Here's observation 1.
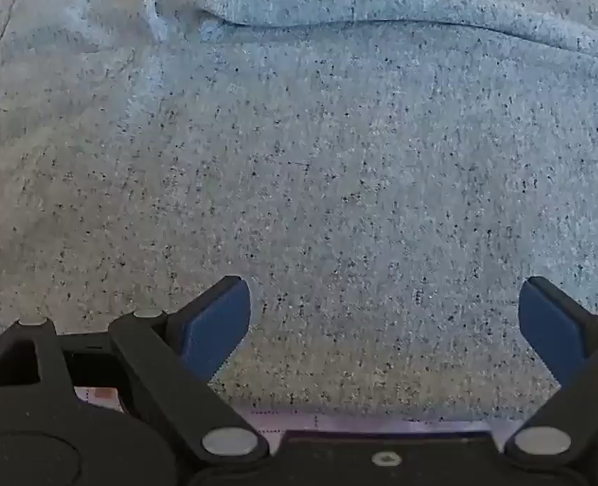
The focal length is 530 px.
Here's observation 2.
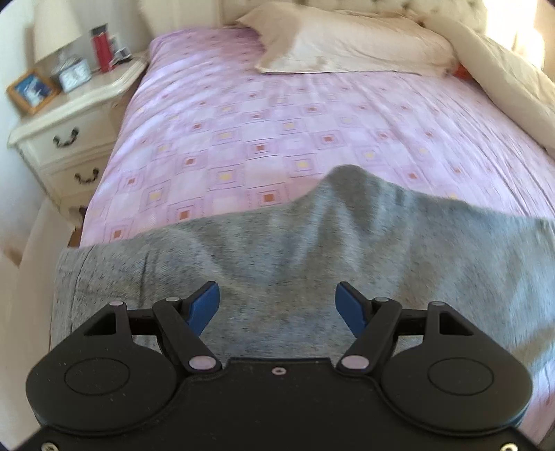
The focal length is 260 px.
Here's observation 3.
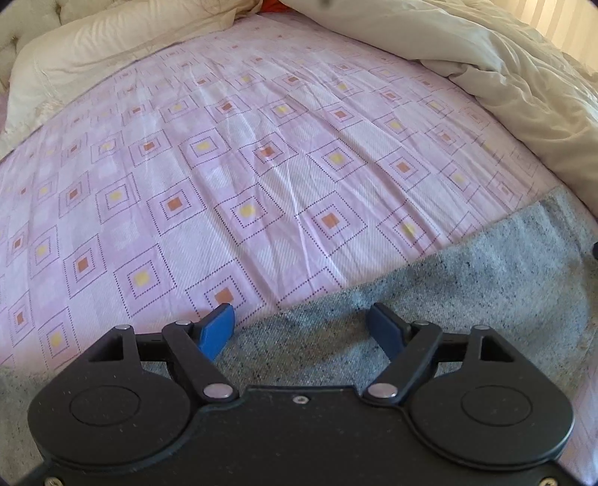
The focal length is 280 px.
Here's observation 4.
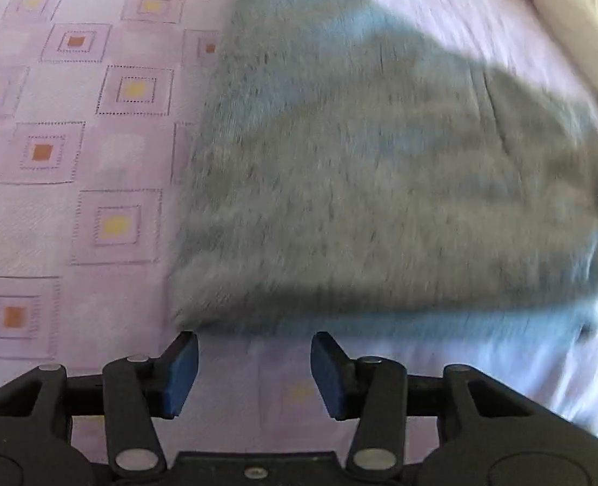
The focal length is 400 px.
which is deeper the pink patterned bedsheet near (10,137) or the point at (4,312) The pink patterned bedsheet near (10,137), it's more distant.
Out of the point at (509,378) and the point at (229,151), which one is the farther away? The point at (509,378) is further away.
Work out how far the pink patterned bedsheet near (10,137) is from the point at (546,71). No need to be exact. roughly 59 cm
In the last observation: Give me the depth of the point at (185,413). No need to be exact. Estimated at 14 cm.
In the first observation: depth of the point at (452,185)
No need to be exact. Depth: 24 cm.
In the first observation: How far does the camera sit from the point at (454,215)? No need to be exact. It's about 24 cm away.
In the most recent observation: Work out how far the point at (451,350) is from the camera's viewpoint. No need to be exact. That's 18 cm.
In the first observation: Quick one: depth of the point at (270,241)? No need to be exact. Approximately 25 cm.
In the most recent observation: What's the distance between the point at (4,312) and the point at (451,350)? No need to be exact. 20 cm
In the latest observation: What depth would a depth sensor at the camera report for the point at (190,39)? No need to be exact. 22 cm or so.
